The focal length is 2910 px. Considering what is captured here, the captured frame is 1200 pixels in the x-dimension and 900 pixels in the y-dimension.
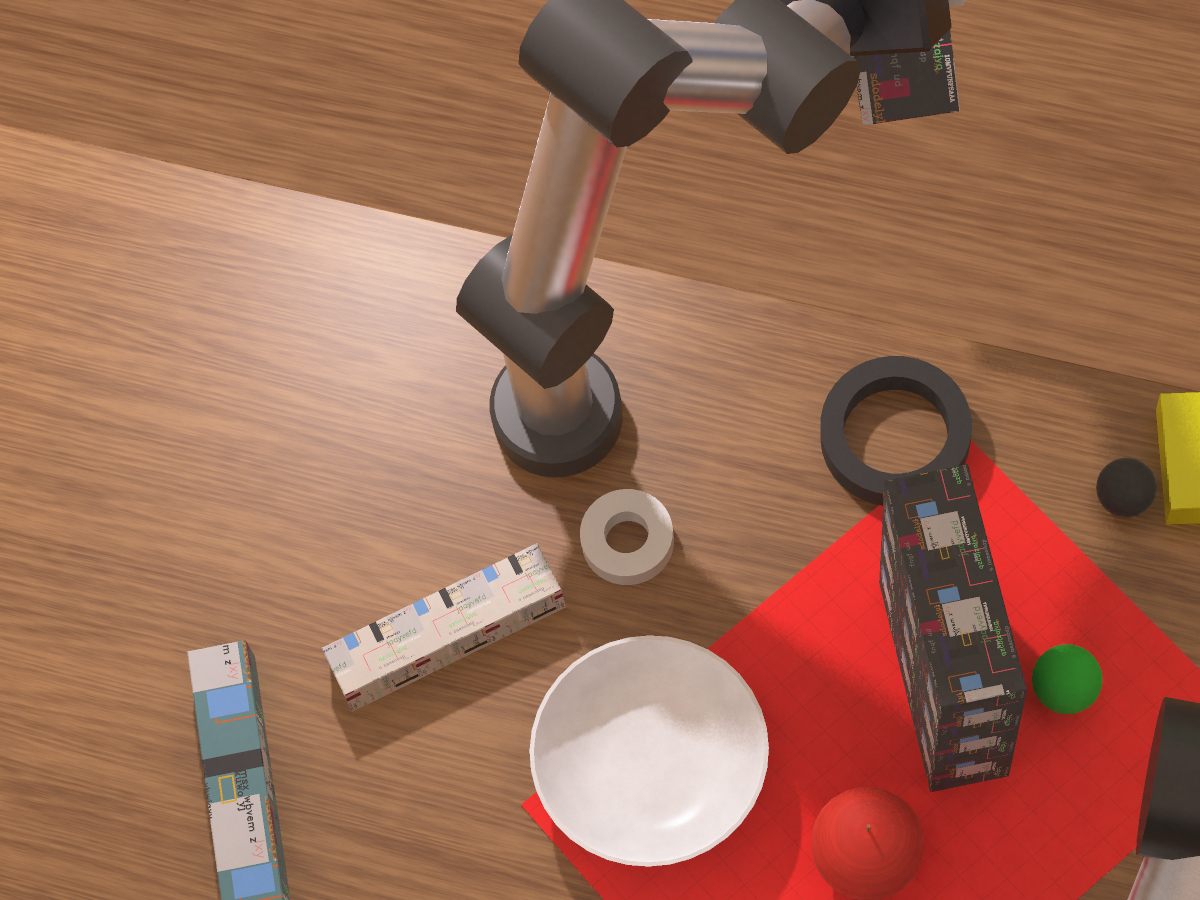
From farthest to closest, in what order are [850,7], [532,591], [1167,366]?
[1167,366] > [532,591] > [850,7]

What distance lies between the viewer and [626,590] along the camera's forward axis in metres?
2.10

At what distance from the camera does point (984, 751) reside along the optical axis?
6.407 feet

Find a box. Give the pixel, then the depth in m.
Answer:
[444,627], 2.056 m

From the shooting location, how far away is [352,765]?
2062 mm

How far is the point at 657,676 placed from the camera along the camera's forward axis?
80.86 inches

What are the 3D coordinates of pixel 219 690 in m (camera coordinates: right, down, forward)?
(-0.268, 0.169, 2.050)

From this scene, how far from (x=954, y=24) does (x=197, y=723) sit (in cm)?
133.5

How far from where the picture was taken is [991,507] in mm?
2100

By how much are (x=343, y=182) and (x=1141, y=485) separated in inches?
46.65

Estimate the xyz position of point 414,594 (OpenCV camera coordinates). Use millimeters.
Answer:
(-134, 105, 2108)

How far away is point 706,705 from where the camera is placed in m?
2.05

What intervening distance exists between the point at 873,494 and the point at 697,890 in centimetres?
31.2

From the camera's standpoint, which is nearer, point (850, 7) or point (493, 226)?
point (850, 7)

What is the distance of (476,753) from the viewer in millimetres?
2059

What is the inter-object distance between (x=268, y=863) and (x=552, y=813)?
0.20m

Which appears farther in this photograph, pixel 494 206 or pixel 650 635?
pixel 494 206

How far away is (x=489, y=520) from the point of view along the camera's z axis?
2.12 meters
